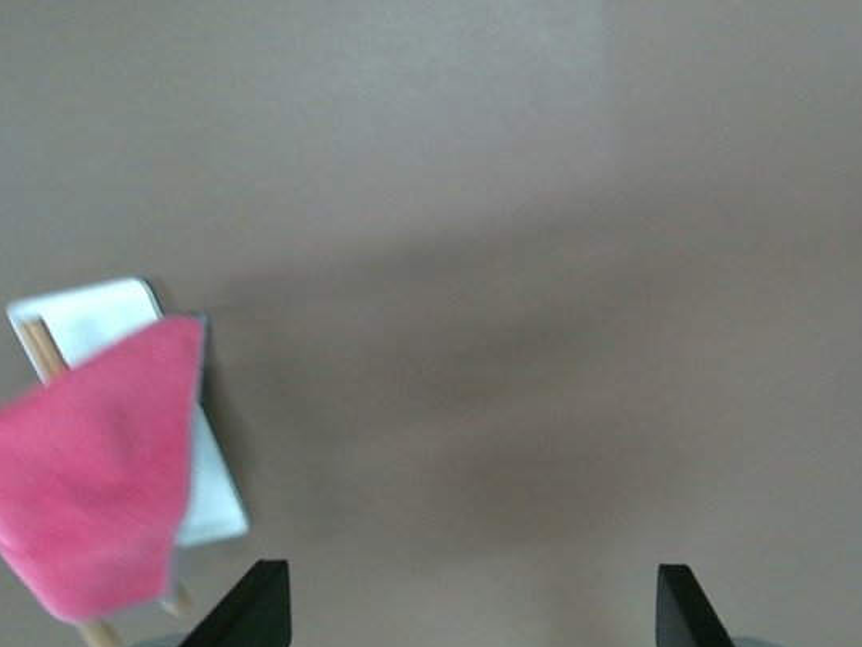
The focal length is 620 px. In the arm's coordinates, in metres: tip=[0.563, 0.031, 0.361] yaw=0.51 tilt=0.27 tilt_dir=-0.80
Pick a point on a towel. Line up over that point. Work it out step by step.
Towel: at (98, 485)
Spot straight below the gripper: (470, 261)
Error right in the picture ~ -0.259 m
Error up in the picture ~ -0.119 m
Picture right, in the arm's axes = (cos(yaw), sin(yaw)) = (cos(0.51), sin(0.51)) = (0.873, 0.488)
Picture up, in the arm's axes = (-sin(yaw), cos(yaw)) = (-0.488, 0.873)
Move = error right * picture right + error up * picture up = -0.259 * (0.873, 0.488) + (-0.119) * (-0.488, 0.873) = (-0.168, -0.230) m
Target = tip + move = (0.563, 0.031) + (-0.168, -0.230) = (0.395, -0.199) m
Length of the move = sqrt((-0.168)**2 + (-0.230)**2) = 0.285 m
Lined up before moving (within 0.02 m)? 0.285 >= 0.02, so no
